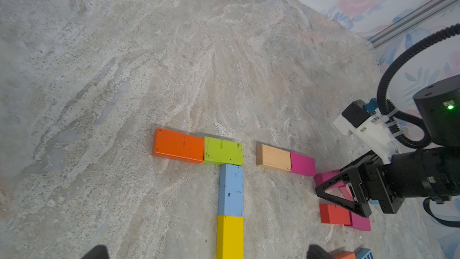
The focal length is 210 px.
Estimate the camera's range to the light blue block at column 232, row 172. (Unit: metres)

Approx. 0.270 m.

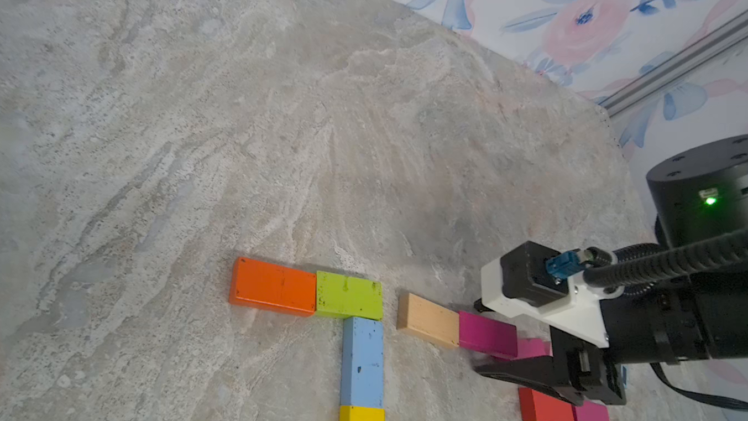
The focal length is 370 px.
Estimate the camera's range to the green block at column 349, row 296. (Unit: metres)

Approx. 0.286 m.

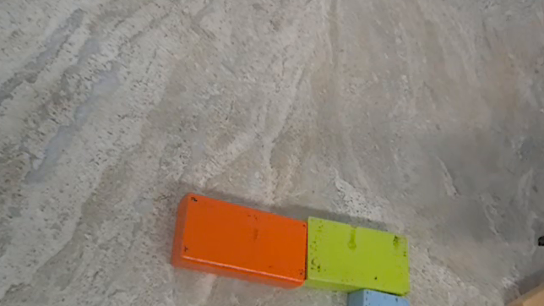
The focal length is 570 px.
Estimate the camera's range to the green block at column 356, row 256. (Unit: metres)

Approx. 0.285 m.

